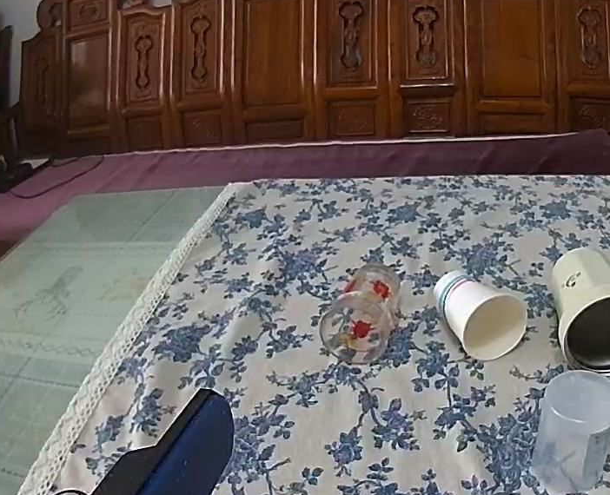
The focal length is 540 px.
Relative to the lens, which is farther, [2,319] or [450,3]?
[450,3]

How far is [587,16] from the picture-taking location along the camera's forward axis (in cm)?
128.3

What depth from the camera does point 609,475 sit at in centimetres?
33.5

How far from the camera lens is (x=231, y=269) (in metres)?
0.709

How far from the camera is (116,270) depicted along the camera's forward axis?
2.489 ft

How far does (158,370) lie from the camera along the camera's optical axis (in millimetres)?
532

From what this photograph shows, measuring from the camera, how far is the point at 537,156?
1230 millimetres

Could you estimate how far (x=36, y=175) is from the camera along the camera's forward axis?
5.405 feet

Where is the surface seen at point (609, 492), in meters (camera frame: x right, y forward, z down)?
(0.216, 0.321, 0.189)

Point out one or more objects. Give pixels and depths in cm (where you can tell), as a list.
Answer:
- white paper cup (481,315): 46.5 cm
- carved wooden sofa (364,68): 149.9 cm
- translucent plastic cup (574,430): 30.2 cm
- cream metal tumbler (600,311)
- flower-printed glass (361,313)

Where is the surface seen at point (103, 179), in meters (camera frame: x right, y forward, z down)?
(-0.605, 1.499, -0.192)

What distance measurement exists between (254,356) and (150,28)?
4.773ft

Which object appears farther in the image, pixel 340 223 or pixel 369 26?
pixel 369 26

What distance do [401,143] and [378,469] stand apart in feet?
3.828

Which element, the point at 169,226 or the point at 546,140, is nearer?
the point at 169,226

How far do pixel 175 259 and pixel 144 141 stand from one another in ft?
3.625

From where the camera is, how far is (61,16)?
170.6 cm

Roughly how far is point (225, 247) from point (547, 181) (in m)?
0.540
